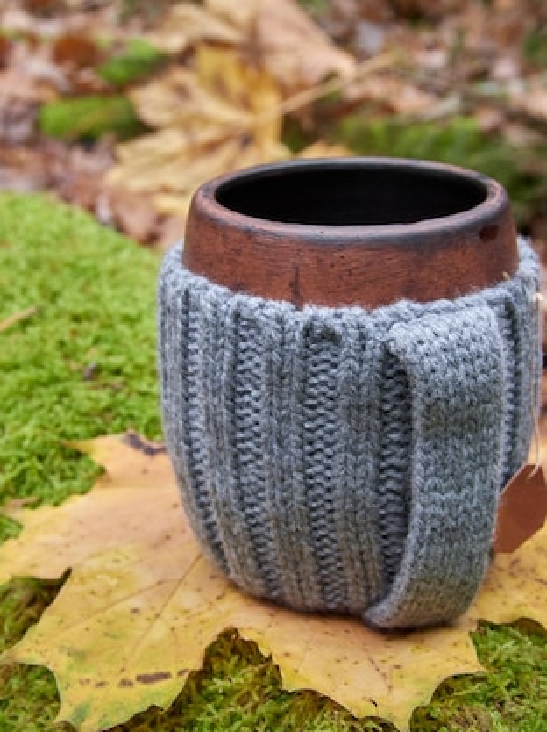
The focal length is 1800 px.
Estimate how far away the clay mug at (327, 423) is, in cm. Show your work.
Endpoints: (371, 157), (371, 627)
True size ~ 10.6 cm
Size in pixels = 627 - 157 = 470 px
Depth = focal length * true size / size in pixels = 1800 * 10.6 / 470 = 40.6 cm
